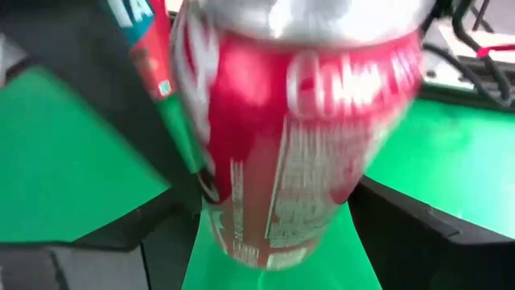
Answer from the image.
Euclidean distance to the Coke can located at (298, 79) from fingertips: 7 cm
